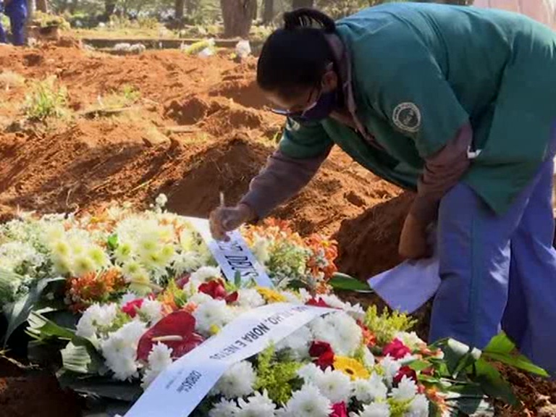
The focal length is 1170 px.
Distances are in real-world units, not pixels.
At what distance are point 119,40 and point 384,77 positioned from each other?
58.7 feet

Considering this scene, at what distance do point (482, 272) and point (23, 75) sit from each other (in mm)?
9457

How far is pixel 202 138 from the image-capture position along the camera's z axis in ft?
26.3

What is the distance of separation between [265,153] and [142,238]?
3.36 metres

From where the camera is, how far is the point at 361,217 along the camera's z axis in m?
6.05

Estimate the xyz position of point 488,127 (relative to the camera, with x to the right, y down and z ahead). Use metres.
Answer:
(0.67, -0.26, 3.73)

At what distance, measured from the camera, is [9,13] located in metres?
16.5

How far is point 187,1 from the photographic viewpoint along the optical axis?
1770 inches

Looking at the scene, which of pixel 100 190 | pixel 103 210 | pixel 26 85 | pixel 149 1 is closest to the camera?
pixel 103 210

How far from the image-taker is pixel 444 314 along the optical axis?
3.78 metres

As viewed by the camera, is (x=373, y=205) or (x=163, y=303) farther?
(x=373, y=205)

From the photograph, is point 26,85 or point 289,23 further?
point 26,85

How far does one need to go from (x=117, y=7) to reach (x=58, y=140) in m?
34.8

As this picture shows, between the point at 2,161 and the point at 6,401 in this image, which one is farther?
the point at 2,161

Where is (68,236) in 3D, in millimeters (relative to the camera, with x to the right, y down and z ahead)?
(-644, 86, 3588)

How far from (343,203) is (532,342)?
2533 mm

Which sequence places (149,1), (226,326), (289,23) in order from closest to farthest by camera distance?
(226,326), (289,23), (149,1)

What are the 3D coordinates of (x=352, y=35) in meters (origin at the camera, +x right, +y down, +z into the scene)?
(0.22, -0.51, 3.44)

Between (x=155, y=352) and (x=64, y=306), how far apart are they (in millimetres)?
716

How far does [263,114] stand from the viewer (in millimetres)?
8969

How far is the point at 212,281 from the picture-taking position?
3.21m

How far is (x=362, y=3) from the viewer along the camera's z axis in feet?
114

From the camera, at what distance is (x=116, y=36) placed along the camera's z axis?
2281cm
